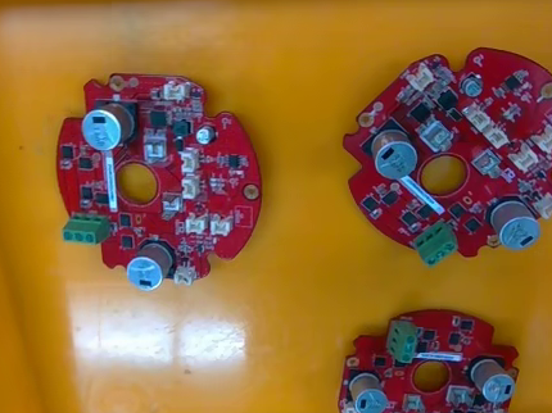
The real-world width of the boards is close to 9.0 centimetres.
